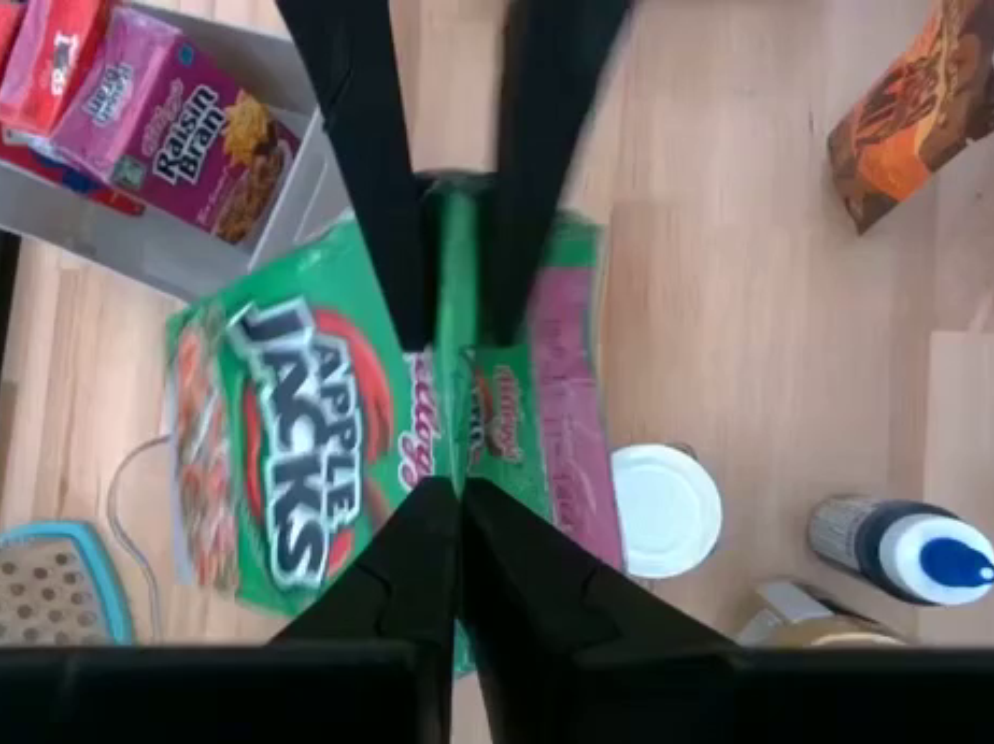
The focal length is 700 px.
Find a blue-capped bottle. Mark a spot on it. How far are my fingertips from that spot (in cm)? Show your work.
Where the fingertips would meet: pixel (459, 515), depth ≈ 11.0 cm
Blue-capped bottle: pixel (893, 540), depth ≈ 22.5 cm
Forward = object depth - fingertip depth = 22.5 - 11.0 = 11.5 cm
Right of the fingertips ≈ 15.2 cm
Down from the fingertips ≈ 2.9 cm
Straight-line distance = √(forward² + right² + down²) = √(11.5² + 15.2² + 2.9²) = 19.3 cm
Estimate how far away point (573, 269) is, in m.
0.128
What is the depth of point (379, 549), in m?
0.079
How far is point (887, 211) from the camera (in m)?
0.287
